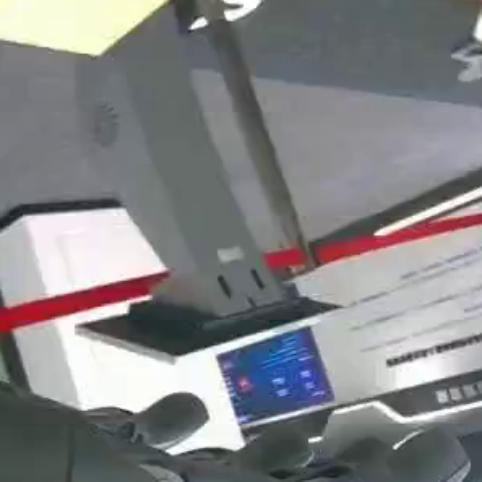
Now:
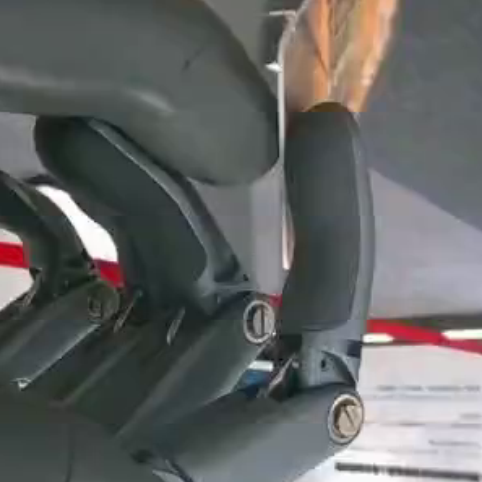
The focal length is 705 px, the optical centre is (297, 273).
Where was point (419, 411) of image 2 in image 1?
[445, 285]
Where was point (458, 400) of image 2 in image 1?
[478, 262]
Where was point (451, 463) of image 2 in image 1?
out of view
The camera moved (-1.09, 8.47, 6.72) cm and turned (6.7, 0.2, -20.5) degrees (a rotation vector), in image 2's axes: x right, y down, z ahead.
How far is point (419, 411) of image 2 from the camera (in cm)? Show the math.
Match in image 1: (445, 285)
Lens distortion: small
With the camera's turn undone = (445, 285) rotated by (-6.7, -0.2, 20.5) degrees = (416, 418)
Shift in y = 418 - 411 = 7 px, too small to triangulate
Depth ≈ 730.4 cm
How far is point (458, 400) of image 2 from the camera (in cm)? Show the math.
Match in image 1: (478, 262)
Lens distortion: small
With the camera's turn undone = (478, 262) rotated by (-6.7, -0.2, 20.5) degrees = (455, 407)
Shift in y = 407 - 400 = 7 px, too small to triangulate
Depth ≈ 711.7 cm
